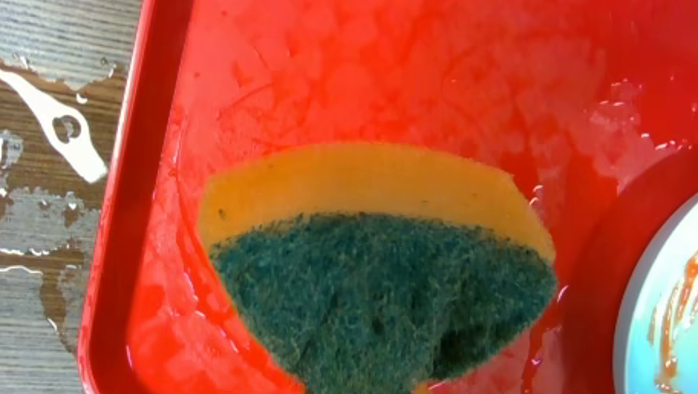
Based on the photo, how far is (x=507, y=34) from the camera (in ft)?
0.705

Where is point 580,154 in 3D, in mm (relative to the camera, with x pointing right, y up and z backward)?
(104, 19, -222)

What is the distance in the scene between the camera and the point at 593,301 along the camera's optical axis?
8.90 inches

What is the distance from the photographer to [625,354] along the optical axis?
21.6 cm

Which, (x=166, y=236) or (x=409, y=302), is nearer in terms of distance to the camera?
(x=409, y=302)

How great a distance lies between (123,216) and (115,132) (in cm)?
3.5

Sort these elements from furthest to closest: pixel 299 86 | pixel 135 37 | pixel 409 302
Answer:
pixel 299 86, pixel 135 37, pixel 409 302

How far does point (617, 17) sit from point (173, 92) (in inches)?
7.61

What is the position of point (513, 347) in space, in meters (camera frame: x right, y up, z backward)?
(0.076, -0.069, -0.222)

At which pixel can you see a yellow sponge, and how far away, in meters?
(383,279), 0.070 meters

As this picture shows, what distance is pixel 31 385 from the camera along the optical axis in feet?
0.654

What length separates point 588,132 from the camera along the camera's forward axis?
0.727 feet

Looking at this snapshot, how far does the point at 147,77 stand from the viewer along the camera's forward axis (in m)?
0.187

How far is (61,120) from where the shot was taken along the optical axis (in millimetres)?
197

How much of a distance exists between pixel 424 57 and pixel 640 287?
14.0cm

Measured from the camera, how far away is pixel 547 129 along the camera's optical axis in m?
0.219

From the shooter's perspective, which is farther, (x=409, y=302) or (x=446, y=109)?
(x=446, y=109)

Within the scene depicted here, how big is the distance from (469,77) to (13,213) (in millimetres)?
192
